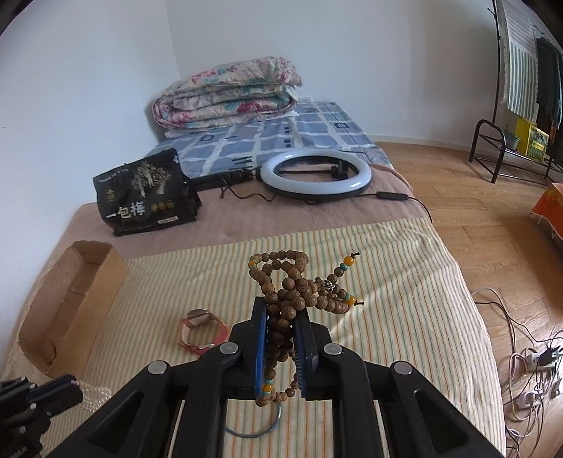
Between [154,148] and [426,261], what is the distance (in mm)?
1234

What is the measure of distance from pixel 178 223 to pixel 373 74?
5.093 ft

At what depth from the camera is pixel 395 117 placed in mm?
1418

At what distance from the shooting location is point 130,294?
315mm

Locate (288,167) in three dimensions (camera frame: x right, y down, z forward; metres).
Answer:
(0.018, -0.153, 0.564)

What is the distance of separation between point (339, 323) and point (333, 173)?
13.92 inches

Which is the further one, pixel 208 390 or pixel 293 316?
pixel 293 316

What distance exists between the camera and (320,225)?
39.8 centimetres

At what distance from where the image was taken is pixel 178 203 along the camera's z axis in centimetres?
41.9

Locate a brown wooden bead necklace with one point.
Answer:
[293,282]

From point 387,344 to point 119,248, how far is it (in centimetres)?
52.2

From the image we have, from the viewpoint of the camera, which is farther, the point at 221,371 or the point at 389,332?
the point at 389,332

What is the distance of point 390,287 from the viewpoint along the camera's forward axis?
0.281 meters

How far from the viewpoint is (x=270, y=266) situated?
0.140 meters

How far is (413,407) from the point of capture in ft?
0.142

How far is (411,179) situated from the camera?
112.9 centimetres

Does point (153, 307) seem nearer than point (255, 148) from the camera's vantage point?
Yes

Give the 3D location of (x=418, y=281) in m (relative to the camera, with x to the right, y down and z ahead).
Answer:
(0.194, 0.070, 0.279)
